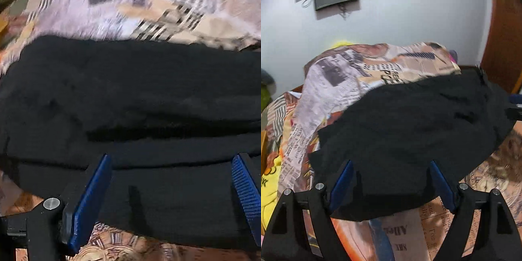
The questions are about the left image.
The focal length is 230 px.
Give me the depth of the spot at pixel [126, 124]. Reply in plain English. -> Somewhere near 219 millimetres.
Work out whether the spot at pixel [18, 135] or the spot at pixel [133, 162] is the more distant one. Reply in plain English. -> The spot at pixel [18, 135], it's more distant.
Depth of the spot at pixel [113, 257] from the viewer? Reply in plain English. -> It's about 195 millimetres away.
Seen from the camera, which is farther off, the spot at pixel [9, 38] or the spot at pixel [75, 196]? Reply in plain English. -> The spot at pixel [9, 38], by depth.
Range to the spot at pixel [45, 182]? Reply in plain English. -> About 225 millimetres from the camera.
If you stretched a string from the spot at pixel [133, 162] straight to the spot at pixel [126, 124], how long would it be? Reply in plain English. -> Looks like 37 millimetres.
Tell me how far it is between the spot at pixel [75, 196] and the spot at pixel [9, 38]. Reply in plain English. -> Best guess: 825 millimetres.
